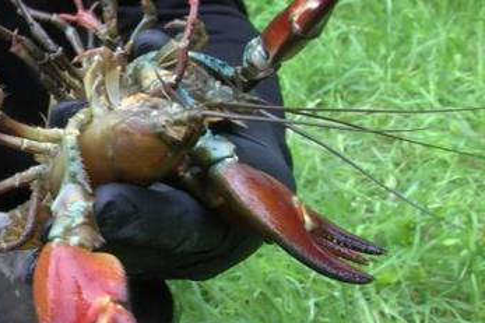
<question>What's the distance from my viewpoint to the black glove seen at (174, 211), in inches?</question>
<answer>28.3 inches</answer>
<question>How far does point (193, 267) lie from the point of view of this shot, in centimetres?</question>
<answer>77.0 centimetres</answer>
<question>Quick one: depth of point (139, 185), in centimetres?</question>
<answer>71.1 centimetres</answer>
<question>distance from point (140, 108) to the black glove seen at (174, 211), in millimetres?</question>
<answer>41 millimetres</answer>
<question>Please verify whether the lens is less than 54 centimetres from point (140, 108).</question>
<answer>No</answer>
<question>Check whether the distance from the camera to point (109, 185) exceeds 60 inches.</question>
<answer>No</answer>
